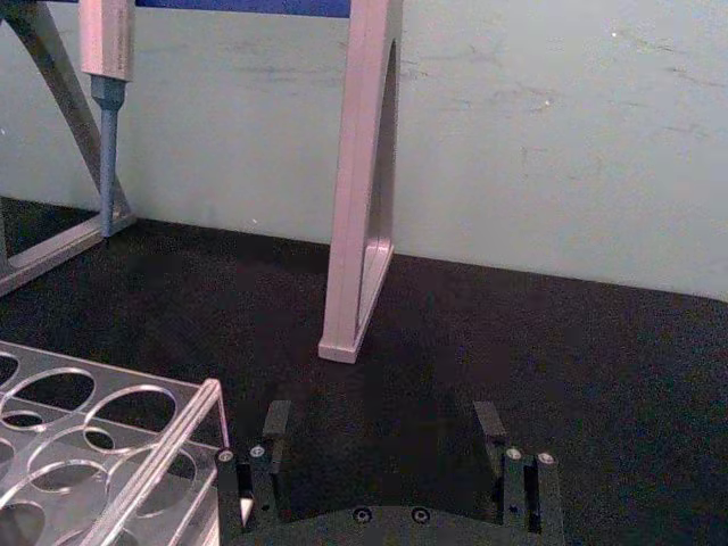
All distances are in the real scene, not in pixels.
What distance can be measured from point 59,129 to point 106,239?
0.469ft

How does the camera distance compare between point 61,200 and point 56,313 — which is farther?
point 61,200

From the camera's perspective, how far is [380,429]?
25.4cm

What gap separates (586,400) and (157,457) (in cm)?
25.1

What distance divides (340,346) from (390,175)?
158 millimetres

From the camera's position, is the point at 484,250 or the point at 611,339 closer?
the point at 611,339

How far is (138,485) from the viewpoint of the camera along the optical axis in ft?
0.45

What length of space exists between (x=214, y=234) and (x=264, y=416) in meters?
0.26

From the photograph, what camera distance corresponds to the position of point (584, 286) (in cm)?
41.3

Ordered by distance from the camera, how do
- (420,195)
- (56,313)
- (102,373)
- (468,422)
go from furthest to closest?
(420,195)
(56,313)
(468,422)
(102,373)

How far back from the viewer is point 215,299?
0.36m

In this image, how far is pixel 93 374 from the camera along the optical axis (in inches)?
6.94

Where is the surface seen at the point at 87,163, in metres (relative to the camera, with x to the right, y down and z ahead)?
(-0.263, -0.106, 0.426)

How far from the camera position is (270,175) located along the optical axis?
44.7cm

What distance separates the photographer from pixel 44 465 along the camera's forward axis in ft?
0.49

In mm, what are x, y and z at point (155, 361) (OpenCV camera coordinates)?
(-135, 58, 292)

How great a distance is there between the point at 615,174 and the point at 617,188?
0.040ft

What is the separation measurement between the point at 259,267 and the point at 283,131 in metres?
0.13

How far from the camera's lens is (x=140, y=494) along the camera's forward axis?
13.5 cm

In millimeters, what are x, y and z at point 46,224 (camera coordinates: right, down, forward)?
(-334, -52, 470)

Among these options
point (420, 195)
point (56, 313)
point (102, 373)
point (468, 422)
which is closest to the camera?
point (102, 373)

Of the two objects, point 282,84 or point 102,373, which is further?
point 282,84

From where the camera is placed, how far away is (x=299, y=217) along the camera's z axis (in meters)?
0.46
